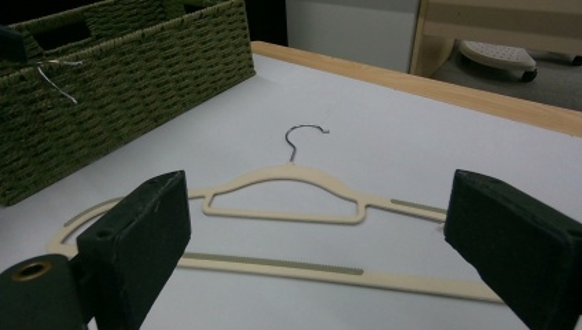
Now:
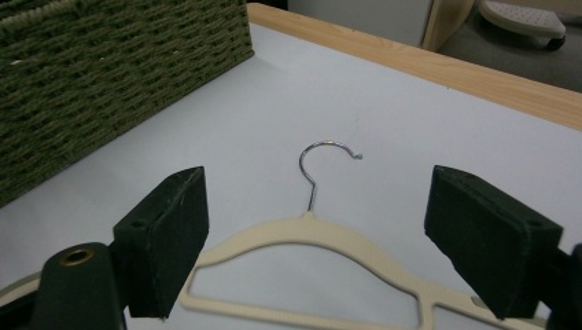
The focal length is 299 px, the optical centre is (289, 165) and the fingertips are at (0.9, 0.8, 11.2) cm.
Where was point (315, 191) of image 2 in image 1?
[295, 151]
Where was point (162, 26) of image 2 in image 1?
[192, 51]
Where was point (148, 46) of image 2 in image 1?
[182, 63]
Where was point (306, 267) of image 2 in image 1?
[287, 191]
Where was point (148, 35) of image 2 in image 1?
[182, 56]
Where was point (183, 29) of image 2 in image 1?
[205, 53]
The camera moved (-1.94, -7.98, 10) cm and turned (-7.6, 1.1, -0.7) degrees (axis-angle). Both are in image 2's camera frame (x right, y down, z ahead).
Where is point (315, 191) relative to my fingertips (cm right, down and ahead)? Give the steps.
Same point in image 1: (295, 151)
Lens distortion: small
Without the rotation = (295, 151) rotated by (7.6, -1.1, 0.7) degrees = (290, 111)
Shift in y = 111 − 191 = -80 px
Pixels from centre = 111 − 165 = -54 px
Depth = (focal length × move down − pixels from centre × move ahead) ÷ shift = (299 × (-7.98) − (-54) × 10) ÷ (-80) = (-2386.02 − (-540)) ÷ (-80) = -1846.02 ÷ (-80) = 23.1 cm
Right of the camera = (x − centre x) × depth ÷ focal length = (315 − 289) × 23.1 ÷ 299 = 2.0 cm
Down from the camera = (y − centre y) × depth ÷ focal length = (191 − 165) × 23.1 ÷ 299 = 2.0 cm
From the fingertips = (right, down, depth) − fingertips = (2.0, 2.0, 23.1) − (0.9, 0.8, 11.2) = (1.1, 1.2, 11.9) cm
Between the fingers? no
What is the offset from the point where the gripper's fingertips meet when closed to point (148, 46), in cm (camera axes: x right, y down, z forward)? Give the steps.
Same point in image 1: (182, 63)
Lens distortion: small
Without the rotation = (182, 63) rotated by (7.6, -1.1, 0.7) degrees = (171, 14)
Shift in y = 14 − 46 = -32 px
Pixels from centre = 14 − 165 = -151 px
Depth = (focal length × move down − pixels from centre × move ahead) ÷ shift = (299 × (-7.98) − (-151) × 10) ÷ (-32) = (-2386.02 − (-1510)) ÷ (-32) = -876.02 ÷ (-32) = 27.4 cm
Right of the camera ≈ -13.1 cm
Down from the camera ≈ -11.1 cm
From the fingertips = (right, down, depth) − fingertips = (-13.1, -11.1, 27.4) − (0.9, 0.8, 11.2) = (-14.0, -11.9, 16.2) cm
Between the fingers? no
